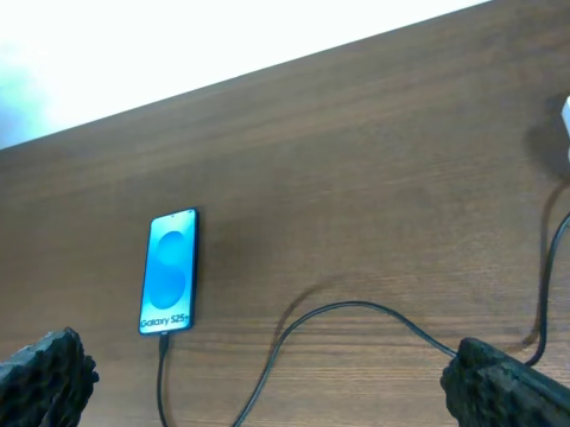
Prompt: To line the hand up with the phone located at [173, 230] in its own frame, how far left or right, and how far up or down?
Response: 13.2cm to the left / 16.3cm down

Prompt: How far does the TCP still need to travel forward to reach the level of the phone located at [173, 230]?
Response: about 38.1cm

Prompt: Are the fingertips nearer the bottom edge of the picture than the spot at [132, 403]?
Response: no

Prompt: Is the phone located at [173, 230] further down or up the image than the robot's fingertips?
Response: up

